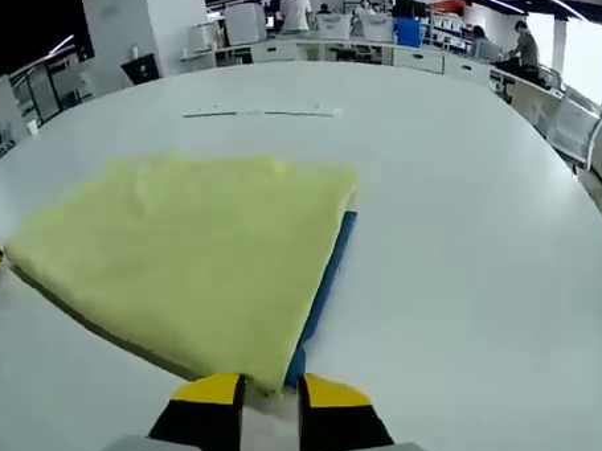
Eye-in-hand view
1. Work out whether the point at (420, 377) or the point at (111, 218) is the more distant one.
A) the point at (111, 218)
B) the point at (420, 377)
A) the point at (111, 218)
2. Report the depth value at the point at (240, 140).
A) 629 mm
B) 1128 mm
C) 351 mm
C) 351 mm
3. What distance is the point at (270, 68) from the camera at?
A) 800 mm
B) 1191 mm
A) 800 mm
4. Give me the direct distance from the point at (111, 218) to the point at (418, 357).
A) 275 mm
B) 635 mm
C) 417 mm
A) 275 mm
5. Need depth of the point at (111, 56) from the camera.
A) 2087 mm
B) 1136 mm
A) 2087 mm
6. What's the range from the camera to the point at (476, 331)?
A) 140 mm
B) 31 mm
C) 66 mm
A) 140 mm
7. In this picture, how far from the camera is the point at (418, 357)?
A) 260 mm
B) 133 mm
B) 133 mm
8. distance from the point at (240, 140) to the point at (476, 331)?
A) 210 mm
B) 333 mm
B) 333 mm
